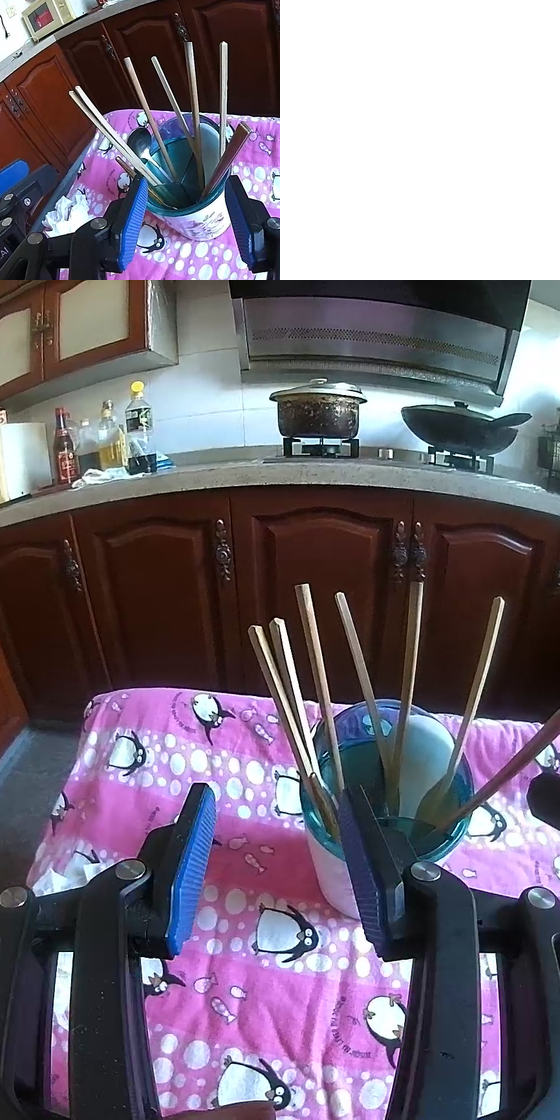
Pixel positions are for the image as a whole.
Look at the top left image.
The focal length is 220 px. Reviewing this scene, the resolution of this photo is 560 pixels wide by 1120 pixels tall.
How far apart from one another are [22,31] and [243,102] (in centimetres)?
165.0

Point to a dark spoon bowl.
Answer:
[140, 142]

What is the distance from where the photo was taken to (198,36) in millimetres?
797

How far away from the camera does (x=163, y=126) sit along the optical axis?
0.287 meters

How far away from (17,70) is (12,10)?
0.783m

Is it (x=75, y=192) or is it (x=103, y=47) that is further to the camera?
(x=103, y=47)

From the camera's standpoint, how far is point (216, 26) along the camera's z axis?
2.391ft

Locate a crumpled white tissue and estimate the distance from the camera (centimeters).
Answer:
[70, 213], 37.8 centimeters

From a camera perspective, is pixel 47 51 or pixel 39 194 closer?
pixel 39 194

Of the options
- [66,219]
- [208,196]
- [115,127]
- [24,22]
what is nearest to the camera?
[208,196]

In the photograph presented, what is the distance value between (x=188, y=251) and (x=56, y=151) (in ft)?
3.687

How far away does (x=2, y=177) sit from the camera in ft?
0.533

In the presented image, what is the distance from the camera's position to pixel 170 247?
29.8cm

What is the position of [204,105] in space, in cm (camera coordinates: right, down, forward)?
(31.4, -17.1, 103.5)

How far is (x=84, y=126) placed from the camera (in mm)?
1420

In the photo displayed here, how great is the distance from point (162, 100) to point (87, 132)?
57.8cm

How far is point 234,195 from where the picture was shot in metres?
0.098

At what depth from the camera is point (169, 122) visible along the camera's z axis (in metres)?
0.283

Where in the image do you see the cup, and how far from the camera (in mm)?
(198, 220), 222 mm

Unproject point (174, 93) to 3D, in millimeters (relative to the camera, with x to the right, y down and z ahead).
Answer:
(170, -233, 1070)

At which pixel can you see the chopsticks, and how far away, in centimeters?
(194, 100), 24.1 centimeters
